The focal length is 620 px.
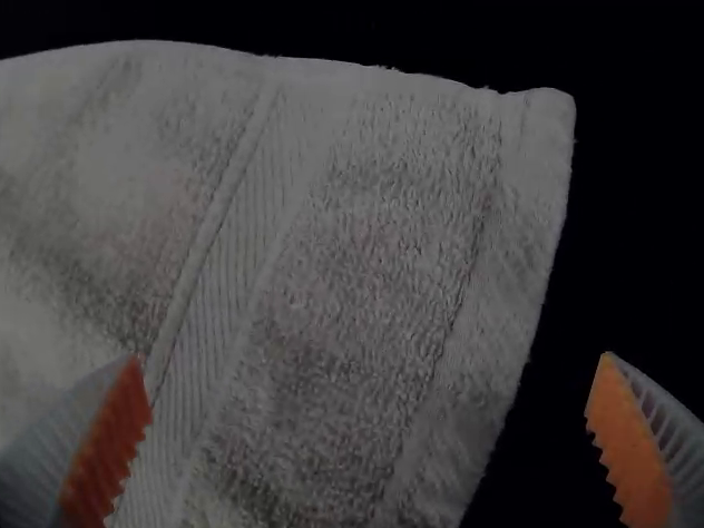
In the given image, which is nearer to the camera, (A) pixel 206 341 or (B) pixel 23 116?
(A) pixel 206 341

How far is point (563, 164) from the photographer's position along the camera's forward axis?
13.5 centimetres

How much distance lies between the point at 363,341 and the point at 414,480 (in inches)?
1.34

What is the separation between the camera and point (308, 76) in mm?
167

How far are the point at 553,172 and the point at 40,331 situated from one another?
151 mm

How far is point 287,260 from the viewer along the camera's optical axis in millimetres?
151

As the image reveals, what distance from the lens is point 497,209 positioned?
13.8 cm

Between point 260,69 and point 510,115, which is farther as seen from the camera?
point 260,69

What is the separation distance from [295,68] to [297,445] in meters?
0.10

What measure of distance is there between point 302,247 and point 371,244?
0.02 metres

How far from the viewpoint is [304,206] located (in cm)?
15.4

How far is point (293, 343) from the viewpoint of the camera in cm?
14.4

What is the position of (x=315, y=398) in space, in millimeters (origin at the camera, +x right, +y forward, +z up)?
(-8, 138, -31)

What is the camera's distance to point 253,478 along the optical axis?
0.449ft

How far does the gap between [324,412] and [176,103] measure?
0.10 m

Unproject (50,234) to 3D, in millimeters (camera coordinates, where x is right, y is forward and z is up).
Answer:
(-95, 173, 10)

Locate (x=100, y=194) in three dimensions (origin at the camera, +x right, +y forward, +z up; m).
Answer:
(-0.077, 0.174, 0.022)

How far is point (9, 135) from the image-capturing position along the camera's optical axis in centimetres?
19.6

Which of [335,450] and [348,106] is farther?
[348,106]

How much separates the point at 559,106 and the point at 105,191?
0.13 meters

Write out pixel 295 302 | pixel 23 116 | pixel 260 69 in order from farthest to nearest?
1. pixel 23 116
2. pixel 260 69
3. pixel 295 302

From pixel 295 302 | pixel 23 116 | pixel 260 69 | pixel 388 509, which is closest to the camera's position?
pixel 388 509

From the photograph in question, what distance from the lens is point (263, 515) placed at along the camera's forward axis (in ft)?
0.44
